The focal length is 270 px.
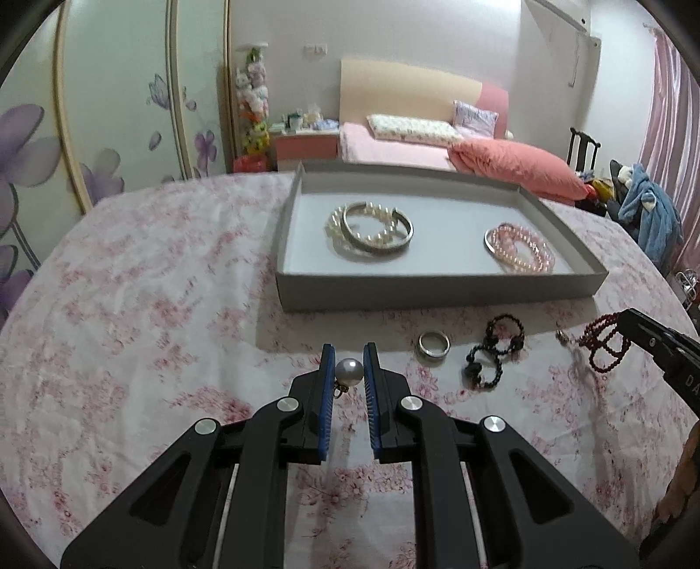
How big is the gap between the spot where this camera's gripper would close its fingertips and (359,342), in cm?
3.6

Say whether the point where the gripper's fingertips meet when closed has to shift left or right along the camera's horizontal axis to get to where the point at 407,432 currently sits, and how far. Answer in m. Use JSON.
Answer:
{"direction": "right", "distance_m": 0.017}

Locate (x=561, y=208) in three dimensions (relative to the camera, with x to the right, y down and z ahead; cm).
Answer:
(40.7, -14.6, 38.4)

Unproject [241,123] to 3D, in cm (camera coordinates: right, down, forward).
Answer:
(-83.3, -123.5, 169.2)

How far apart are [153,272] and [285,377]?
6.51 inches

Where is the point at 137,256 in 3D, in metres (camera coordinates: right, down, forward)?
(-0.220, -0.028, 0.215)

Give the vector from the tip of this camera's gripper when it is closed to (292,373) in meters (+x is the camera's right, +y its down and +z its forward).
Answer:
(-0.033, 0.016, 0.017)

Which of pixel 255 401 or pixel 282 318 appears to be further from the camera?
pixel 282 318

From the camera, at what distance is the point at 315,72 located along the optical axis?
62.09 inches

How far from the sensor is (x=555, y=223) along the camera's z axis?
26.8 centimetres

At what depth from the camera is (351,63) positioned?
1.51 metres

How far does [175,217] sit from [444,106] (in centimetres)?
222.8

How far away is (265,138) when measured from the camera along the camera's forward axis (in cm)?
171.4

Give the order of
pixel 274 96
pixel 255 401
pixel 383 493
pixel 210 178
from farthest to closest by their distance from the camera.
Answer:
pixel 274 96
pixel 210 178
pixel 255 401
pixel 383 493

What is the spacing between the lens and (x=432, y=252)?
0.24 m

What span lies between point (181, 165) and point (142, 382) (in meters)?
1.50

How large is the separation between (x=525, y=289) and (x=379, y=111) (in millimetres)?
2086

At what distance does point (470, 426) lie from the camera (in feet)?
0.22

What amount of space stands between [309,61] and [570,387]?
89.62 inches

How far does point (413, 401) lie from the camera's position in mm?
75

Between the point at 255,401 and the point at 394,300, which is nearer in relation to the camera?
the point at 255,401

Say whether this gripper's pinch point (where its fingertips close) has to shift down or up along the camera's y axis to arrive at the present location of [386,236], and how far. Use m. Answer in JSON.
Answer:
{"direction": "up", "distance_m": 0.077}

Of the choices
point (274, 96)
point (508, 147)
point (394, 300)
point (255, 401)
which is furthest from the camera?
point (274, 96)

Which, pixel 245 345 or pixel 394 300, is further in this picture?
pixel 394 300

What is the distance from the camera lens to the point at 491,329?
16.8 cm

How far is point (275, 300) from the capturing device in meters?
0.19

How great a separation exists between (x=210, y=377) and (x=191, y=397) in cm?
1.7
